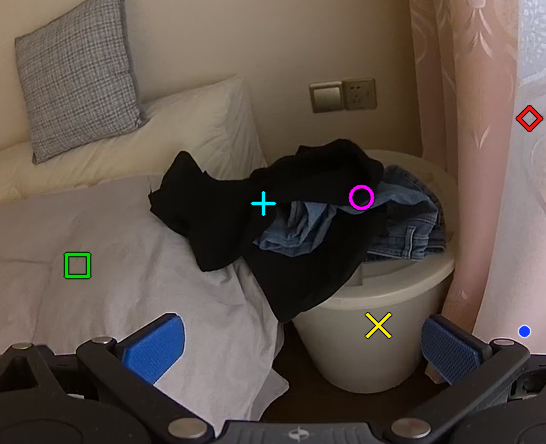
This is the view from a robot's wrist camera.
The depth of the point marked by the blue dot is 42 cm.
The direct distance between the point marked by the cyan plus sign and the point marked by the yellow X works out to 32 cm.
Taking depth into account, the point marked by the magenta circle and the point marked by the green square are 56 cm apart.
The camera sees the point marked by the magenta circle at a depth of 56 cm.
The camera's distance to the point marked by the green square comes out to 69 cm.
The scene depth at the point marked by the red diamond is 29 cm.
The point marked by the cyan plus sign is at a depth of 62 cm.
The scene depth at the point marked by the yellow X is 68 cm.
